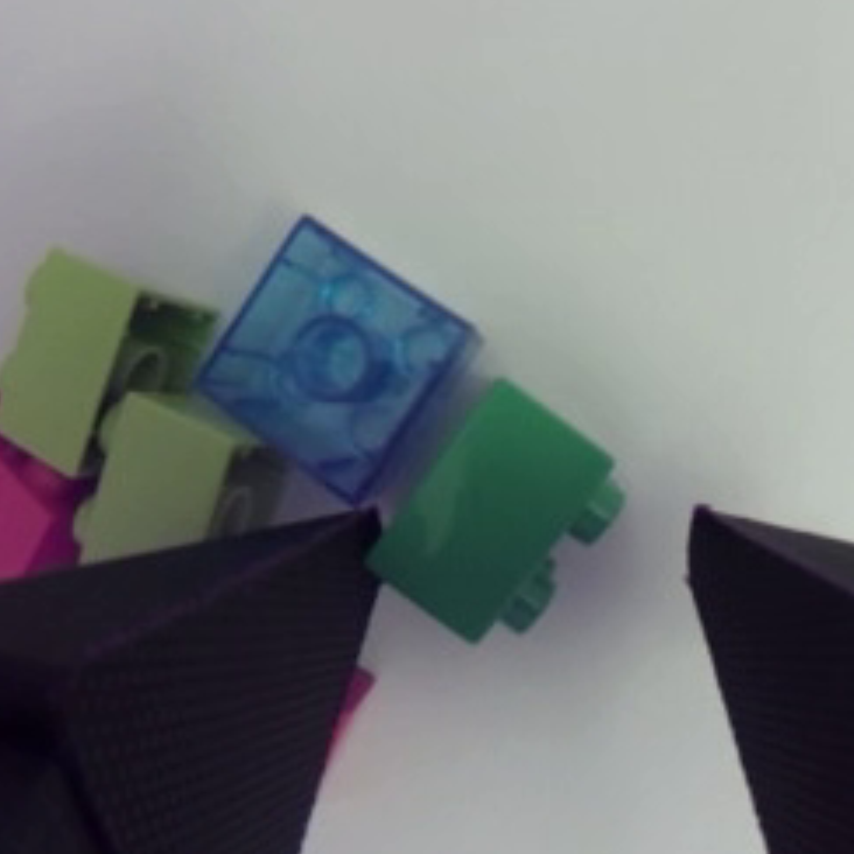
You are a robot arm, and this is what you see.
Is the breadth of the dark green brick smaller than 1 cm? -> no
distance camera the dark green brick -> Approximately 10.8 cm.
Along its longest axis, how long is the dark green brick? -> Around 3.3 cm, longest side.
